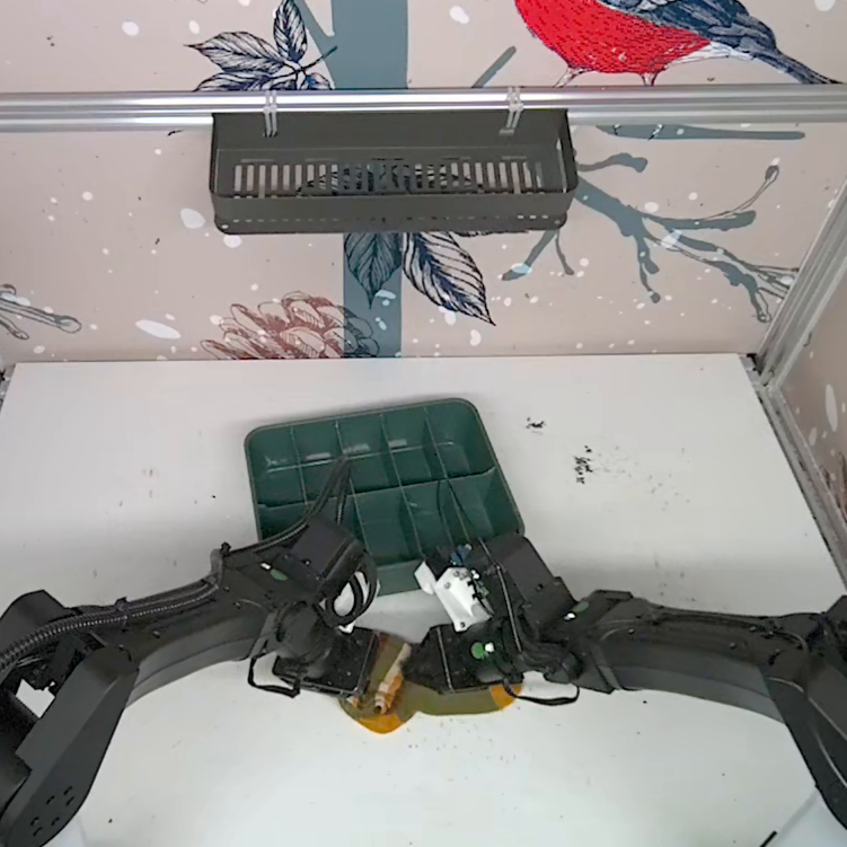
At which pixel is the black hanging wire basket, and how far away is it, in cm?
(268, 173), 95.2 cm
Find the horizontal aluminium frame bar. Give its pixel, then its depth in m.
(761, 105), 0.932 m
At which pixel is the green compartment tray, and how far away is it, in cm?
(421, 478), 110.4 cm
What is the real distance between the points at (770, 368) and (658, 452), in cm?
28.3
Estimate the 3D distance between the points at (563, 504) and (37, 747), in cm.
77.3
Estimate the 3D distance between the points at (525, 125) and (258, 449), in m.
0.494
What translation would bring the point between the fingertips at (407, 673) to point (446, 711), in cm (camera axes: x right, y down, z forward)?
4.1, 3.8, -0.8
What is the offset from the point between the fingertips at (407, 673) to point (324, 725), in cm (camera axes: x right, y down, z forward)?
-9.1, 5.4, -0.6
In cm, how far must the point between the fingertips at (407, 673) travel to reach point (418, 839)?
16.2
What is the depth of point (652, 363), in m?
1.249
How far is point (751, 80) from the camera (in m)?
0.947
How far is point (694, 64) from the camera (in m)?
0.934
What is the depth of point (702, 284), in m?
1.171
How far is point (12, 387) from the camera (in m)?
1.227
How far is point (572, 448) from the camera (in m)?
1.128
